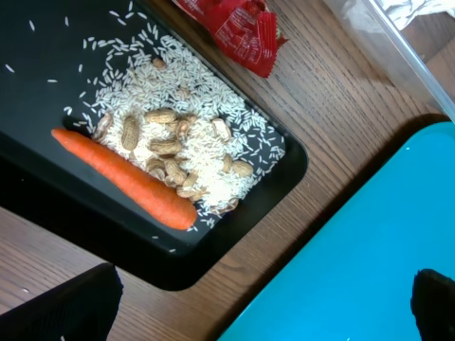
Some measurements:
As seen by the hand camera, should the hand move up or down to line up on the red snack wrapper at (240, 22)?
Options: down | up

up

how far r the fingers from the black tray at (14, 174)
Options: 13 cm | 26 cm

26 cm

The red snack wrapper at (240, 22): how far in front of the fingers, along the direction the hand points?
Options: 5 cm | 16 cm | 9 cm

16 cm

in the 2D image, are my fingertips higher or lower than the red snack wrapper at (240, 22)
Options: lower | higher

lower

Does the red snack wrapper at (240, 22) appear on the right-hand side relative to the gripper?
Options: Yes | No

No

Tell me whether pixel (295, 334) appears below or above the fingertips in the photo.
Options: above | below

below

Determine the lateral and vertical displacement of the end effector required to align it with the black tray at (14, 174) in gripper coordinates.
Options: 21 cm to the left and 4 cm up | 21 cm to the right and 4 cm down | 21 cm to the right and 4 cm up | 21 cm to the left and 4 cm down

21 cm to the left and 4 cm down

